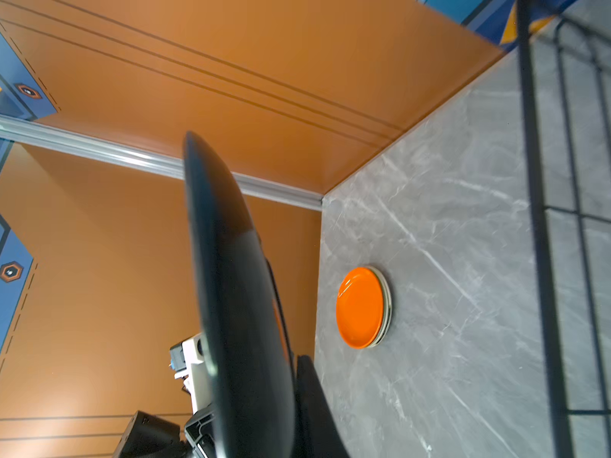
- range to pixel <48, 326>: 22.9 inches.
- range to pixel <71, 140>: 25.9 inches.
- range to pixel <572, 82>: 12.2 inches.
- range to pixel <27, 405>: 21.3 inches.
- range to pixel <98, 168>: 27.2 inches.
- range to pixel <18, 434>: 20.8 inches.
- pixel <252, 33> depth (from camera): 15.3 inches.
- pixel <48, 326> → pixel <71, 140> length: 18.0 inches.
